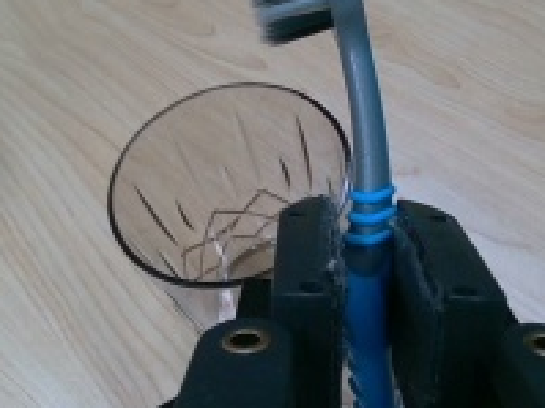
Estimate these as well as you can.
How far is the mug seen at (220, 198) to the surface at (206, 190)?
roughly 1.0 cm
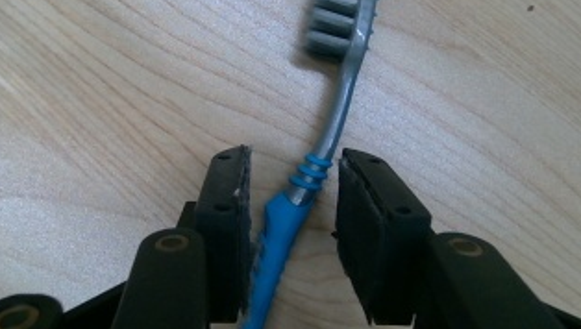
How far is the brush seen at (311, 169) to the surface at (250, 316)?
roughly 4.1 cm
